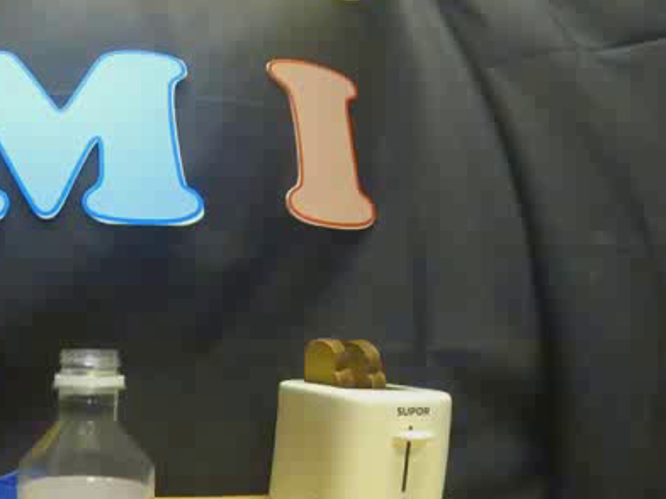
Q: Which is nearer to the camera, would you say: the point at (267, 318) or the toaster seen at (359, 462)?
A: the toaster seen at (359, 462)
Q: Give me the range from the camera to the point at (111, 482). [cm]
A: 16.9 centimeters
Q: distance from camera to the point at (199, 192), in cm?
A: 69.0 centimeters
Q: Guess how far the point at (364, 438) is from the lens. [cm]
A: 43.4 centimeters
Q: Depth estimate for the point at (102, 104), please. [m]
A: 0.678 meters
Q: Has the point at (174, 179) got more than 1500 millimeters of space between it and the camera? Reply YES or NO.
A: NO
